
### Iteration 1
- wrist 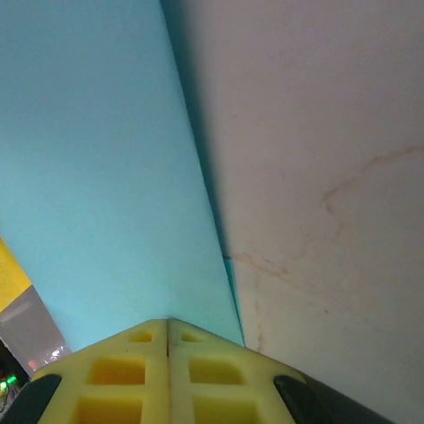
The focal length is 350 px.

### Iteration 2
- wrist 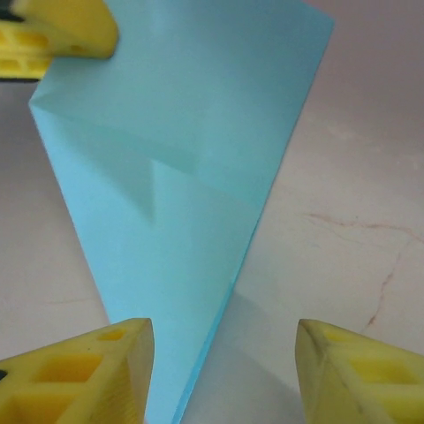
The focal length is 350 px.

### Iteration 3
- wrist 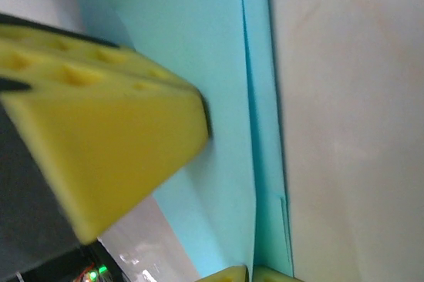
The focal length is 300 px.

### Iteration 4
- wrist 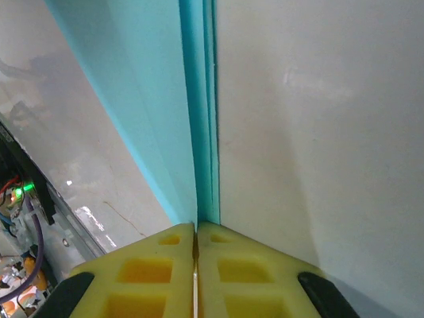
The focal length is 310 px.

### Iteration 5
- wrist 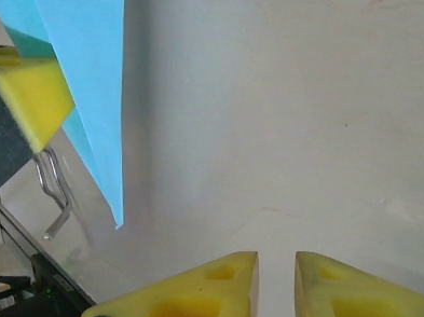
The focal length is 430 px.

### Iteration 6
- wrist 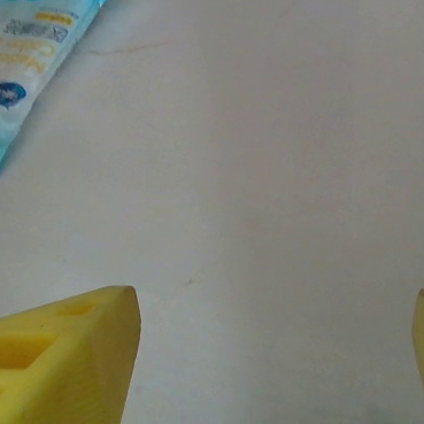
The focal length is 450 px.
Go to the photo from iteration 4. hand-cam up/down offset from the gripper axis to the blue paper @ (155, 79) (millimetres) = up: 47
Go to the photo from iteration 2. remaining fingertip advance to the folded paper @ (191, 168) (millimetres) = 78
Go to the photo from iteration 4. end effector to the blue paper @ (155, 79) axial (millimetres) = 8
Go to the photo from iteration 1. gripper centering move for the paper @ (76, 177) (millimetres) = left: 24, then up: 40
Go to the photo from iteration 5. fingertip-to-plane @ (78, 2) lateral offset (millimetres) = left: 77
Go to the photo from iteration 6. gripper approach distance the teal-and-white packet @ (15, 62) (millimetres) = 186
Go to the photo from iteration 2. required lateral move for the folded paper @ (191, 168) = left
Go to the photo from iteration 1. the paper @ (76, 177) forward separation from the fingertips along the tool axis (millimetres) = 15
